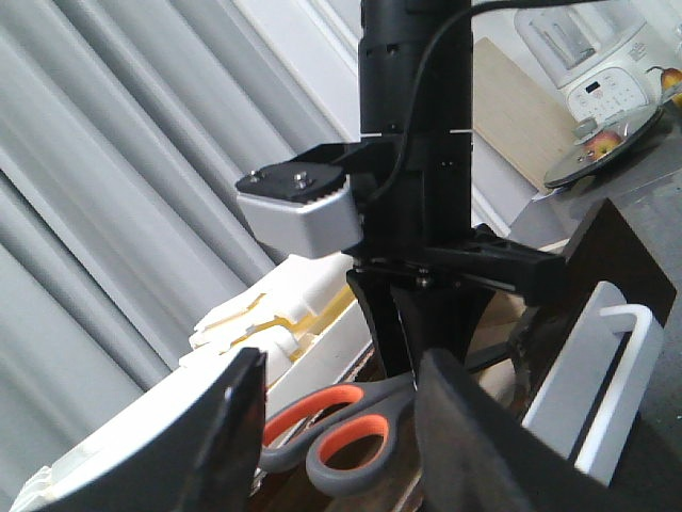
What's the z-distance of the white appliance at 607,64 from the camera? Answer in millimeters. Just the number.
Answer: 1151
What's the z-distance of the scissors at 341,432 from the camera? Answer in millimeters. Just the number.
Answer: 243
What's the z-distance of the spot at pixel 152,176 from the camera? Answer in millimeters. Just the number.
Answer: 870
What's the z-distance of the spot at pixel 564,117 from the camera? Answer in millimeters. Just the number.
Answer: 1357
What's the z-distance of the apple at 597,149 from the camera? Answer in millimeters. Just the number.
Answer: 1030
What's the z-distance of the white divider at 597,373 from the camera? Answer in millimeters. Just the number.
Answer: 262
